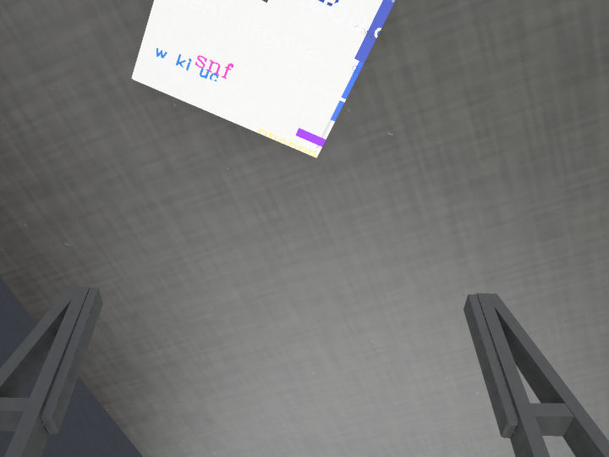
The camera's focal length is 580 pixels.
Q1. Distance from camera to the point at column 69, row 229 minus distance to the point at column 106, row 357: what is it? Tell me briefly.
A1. -2.5 inches, approximately.

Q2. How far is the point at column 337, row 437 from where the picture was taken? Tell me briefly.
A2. Depth: 20.1 inches.

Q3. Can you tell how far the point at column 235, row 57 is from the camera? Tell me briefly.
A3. Around 13.1 inches.

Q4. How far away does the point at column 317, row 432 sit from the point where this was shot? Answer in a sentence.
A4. I'd say 20.1 inches.

